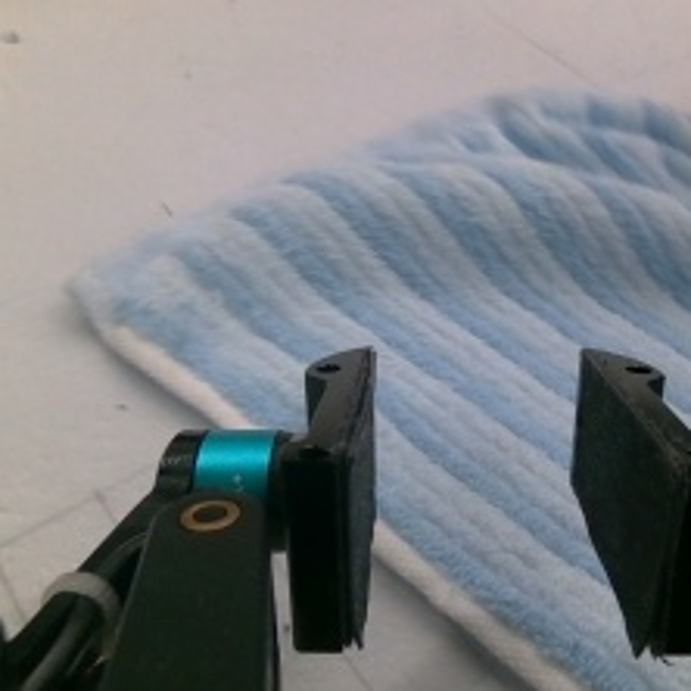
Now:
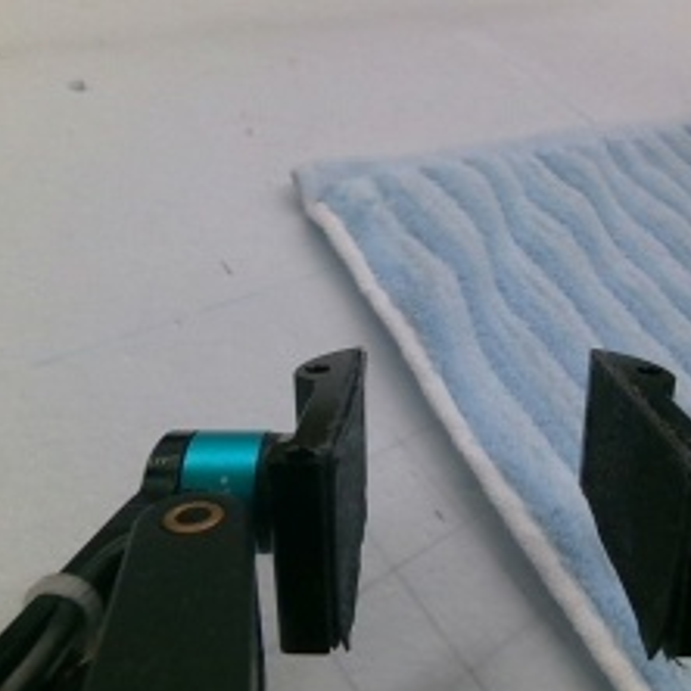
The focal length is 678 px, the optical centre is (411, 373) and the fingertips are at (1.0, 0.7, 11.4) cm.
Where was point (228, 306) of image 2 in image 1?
[170, 247]
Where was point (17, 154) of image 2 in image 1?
out of view
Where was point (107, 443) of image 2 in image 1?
[53, 380]
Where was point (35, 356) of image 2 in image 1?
out of view
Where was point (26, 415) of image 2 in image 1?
out of view
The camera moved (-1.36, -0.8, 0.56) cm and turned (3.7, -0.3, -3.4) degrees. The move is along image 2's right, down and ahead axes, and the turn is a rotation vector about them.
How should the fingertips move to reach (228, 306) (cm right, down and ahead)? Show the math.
Match in image 1: (170, 247)
Lens distortion: small
With the camera's turn undone = (170, 247) rotated by (-3.7, 0.3, 3.4) degrees = (183, 278)
Shift in x = 183 - 228 = -45 px
Pixels from centre = 183 - 411 = -228 px
Depth = (focal length * move right - pixels from centre * move ahead) / shift = (678 * (-1.36) - (-228) * 0.56) / (-45) = (-922.08 - (-127.68)) / (-45) = -794.4 / (-45) = 17.7 cm
Right of the camera = (x - centre x) * depth / focal length = (228 - 411) * 17.7 / 678 = -4.8 cm
Down from the camera = (y - centre y) * depth / focal length = (306 - 373) * 17.7 / 678 = -1.7 cm
Offset = (right, down, depth) - fingertips = (-4.8, -1.7, 17.7) - (1.0, 0.7, 11.4) = (-5.8, -2.4, 6.3) cm
Between the fingers? no
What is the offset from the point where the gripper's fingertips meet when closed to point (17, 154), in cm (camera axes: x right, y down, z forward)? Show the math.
Match in image 1: out of view, so can't triangulate
Depth ≈ 19.4 cm
Right of the camera ≈ -11.4 cm
Down from the camera ≈ -6.4 cm
Offset = (right, down, depth) - fingertips = (-11.4, -6.4, 19.4) - (1.0, 0.7, 11.4) = (-12.4, -7.1, 8.0) cm
Between the fingers? no
